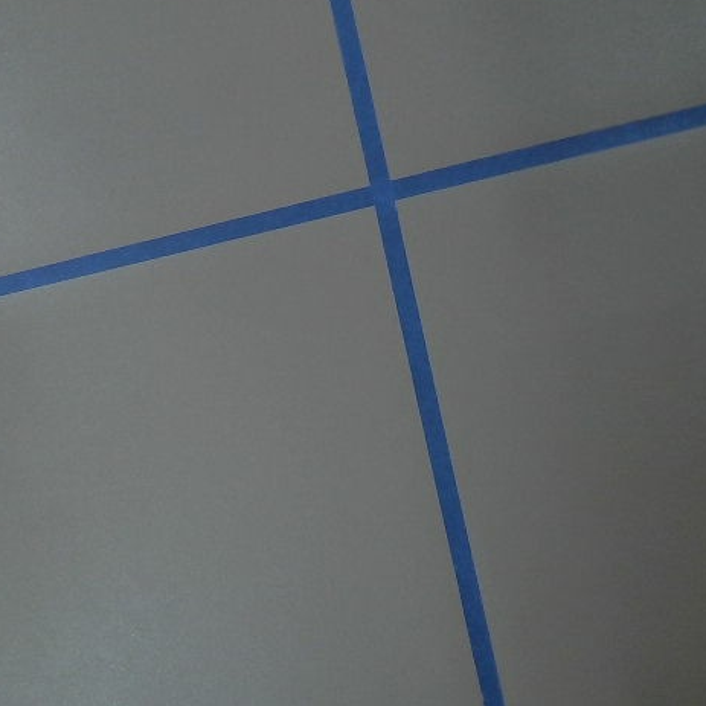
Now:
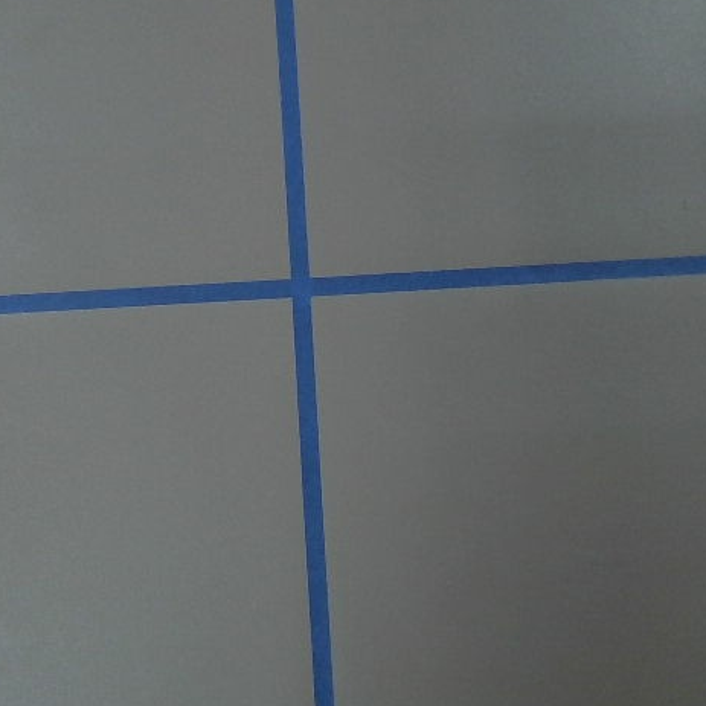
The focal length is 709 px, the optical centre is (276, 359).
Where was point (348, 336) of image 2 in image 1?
[442, 235]
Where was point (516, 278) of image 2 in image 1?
[620, 138]
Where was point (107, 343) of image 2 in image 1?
[190, 288]
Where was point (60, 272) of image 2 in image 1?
[129, 223]
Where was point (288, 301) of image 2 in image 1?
[372, 209]
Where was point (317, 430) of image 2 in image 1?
[424, 342]
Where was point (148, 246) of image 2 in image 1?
[214, 179]
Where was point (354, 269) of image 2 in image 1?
[437, 162]
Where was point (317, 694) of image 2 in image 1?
[467, 613]
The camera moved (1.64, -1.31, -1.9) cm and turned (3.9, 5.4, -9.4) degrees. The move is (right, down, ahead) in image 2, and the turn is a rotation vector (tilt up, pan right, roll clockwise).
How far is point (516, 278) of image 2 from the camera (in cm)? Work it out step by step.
Match in image 1: (620, 138)
Lens distortion: small
With the camera's turn undone = (620, 138) rotated by (-3.9, -5.4, 9.4) degrees = (562, 248)
Disparity in x = 562 - 516 = 46 px
Pixels from centre = 562 - 276 = 286 px
Depth = (focal length * move right - pixels from centre * move ahead) / disparity = (709 * 1.64 - 286 * (-1.9)) / 46 = (1162.76 - (-543.4)) / 46 = 1706.16 / 46 = 37.1 cm
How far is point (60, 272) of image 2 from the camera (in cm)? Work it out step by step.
Match in image 1: (129, 223)
Lens distortion: small
With the camera's turn undone = (129, 223) rotated by (-3.9, -5.4, 9.4) degrees = (81, 242)
Disparity in y = 242 - 272 = -30 px
Pixels from centre = 242 - 359 = -117 px
Depth = (focal length * move down - pixels from centre * move ahead) / disparity = (709 * (-1.31) - (-117) * (-1.9)) / (-30) = (-928.79 - 222.3) / (-30) = -1151.09 / (-30) = 38.4 cm
